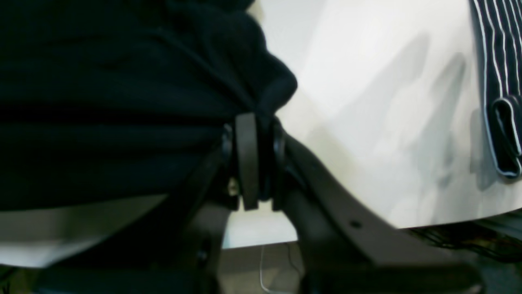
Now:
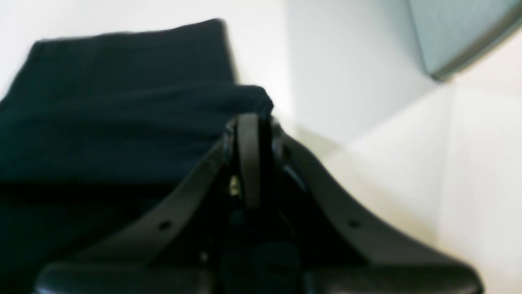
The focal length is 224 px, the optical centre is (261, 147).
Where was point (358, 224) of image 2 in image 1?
on the gripper
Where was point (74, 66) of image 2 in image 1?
out of view
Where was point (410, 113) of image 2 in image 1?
out of view
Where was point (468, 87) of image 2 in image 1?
out of view
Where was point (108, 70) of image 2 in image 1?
out of view
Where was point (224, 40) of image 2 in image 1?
out of view
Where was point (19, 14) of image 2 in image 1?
out of view
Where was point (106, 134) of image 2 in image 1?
out of view
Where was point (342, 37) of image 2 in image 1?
out of view
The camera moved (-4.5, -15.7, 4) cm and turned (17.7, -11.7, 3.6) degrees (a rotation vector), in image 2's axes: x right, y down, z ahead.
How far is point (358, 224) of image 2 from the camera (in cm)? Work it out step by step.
Same point in image 1: it moves with the camera, so can't triangulate
Depth ~ 5.5 cm
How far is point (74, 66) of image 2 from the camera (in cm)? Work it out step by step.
Same point in image 1: out of view, so can't triangulate
Depth ~ 17.7 cm
